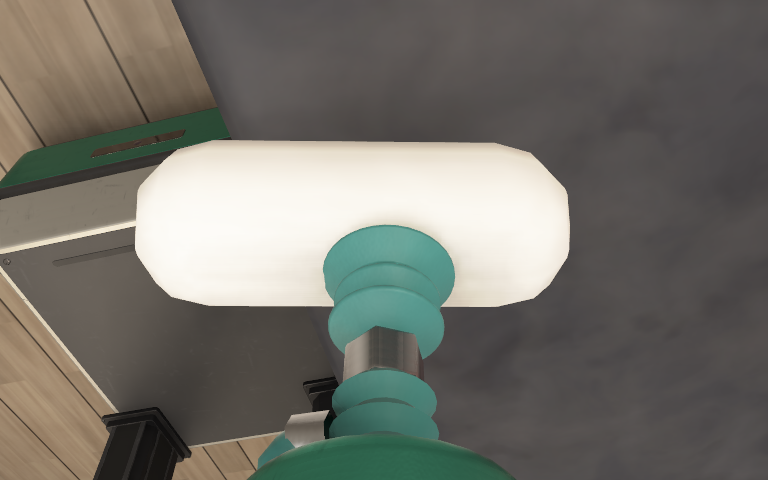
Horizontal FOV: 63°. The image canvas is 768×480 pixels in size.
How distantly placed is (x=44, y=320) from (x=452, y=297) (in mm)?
939

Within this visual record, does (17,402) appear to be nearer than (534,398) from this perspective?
No

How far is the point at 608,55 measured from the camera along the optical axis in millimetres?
189

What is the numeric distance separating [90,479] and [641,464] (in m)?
1.64

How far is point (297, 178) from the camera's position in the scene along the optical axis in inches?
4.62

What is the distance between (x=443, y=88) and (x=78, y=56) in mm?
896

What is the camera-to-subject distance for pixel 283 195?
0.12m

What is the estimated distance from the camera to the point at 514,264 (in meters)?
0.12

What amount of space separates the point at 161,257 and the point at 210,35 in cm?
9.2

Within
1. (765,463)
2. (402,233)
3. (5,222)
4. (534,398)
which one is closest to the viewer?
(402,233)

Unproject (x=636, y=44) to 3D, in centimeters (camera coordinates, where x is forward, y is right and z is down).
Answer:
(18.7, 7.5, -5.8)

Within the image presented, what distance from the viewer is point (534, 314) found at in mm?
257

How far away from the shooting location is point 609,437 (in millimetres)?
311

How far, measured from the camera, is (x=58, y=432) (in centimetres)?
149.1

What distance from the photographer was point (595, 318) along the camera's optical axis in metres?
0.26

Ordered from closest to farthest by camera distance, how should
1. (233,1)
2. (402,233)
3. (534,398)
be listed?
(402,233), (233,1), (534,398)

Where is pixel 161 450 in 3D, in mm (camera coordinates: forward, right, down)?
(1043, -368, 348)

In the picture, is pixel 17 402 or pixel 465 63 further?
pixel 17 402

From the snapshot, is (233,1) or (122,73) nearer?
(233,1)

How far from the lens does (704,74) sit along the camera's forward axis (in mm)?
194

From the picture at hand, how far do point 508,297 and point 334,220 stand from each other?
1.50 inches

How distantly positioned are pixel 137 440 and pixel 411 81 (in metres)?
0.97

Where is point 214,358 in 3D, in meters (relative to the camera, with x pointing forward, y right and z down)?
(0.967, -0.260, 0.182)
